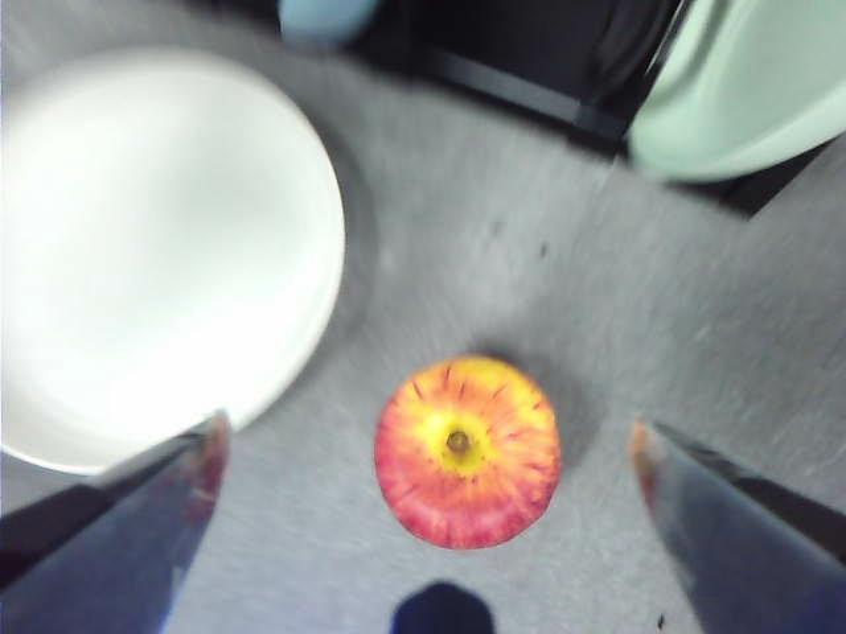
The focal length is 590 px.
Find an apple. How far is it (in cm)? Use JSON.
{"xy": [468, 448], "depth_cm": 20.6}
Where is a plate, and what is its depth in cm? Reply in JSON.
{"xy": [175, 214], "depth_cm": 30.1}
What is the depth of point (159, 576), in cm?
10.2
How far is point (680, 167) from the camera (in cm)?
20.4
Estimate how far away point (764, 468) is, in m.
0.253
